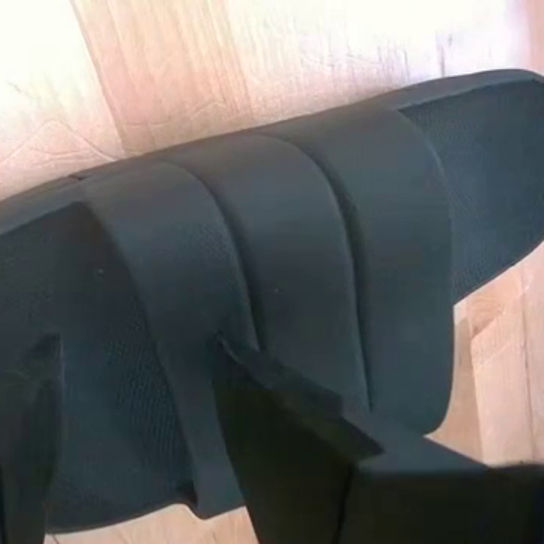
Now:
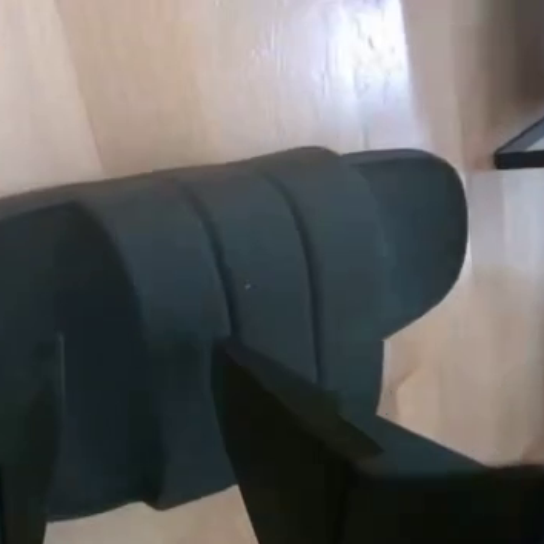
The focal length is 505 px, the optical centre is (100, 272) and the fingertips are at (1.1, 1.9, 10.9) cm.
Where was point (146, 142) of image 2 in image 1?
[175, 111]
